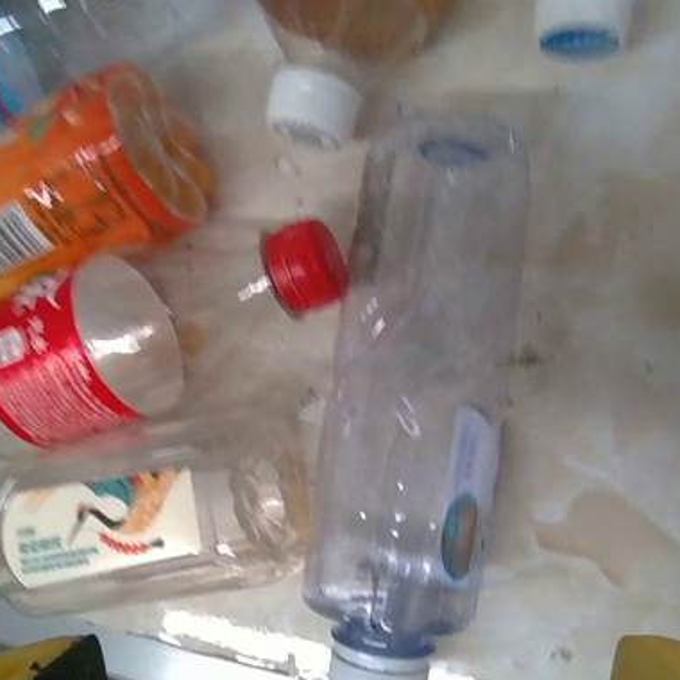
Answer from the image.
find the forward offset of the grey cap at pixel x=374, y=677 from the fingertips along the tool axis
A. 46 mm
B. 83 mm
B
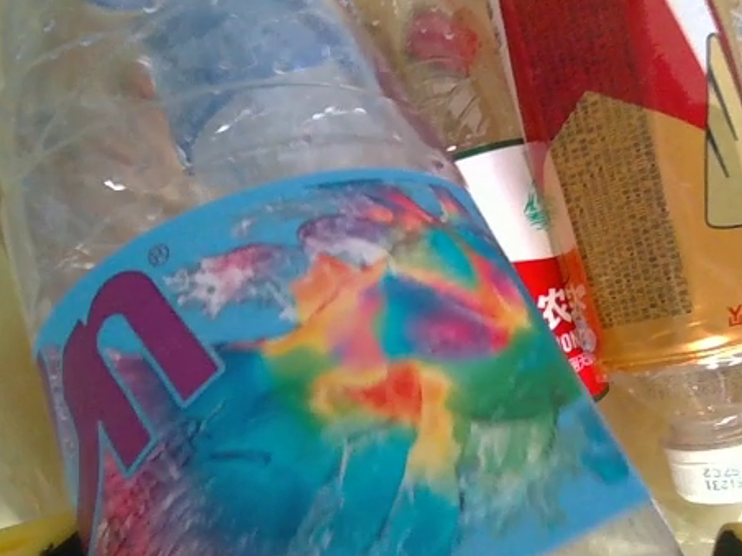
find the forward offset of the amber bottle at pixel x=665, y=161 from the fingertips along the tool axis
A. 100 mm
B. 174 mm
A
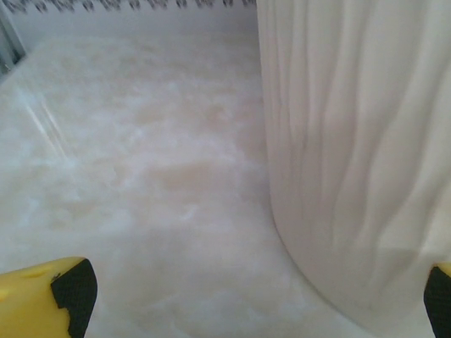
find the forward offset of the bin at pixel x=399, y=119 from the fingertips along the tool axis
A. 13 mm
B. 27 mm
A
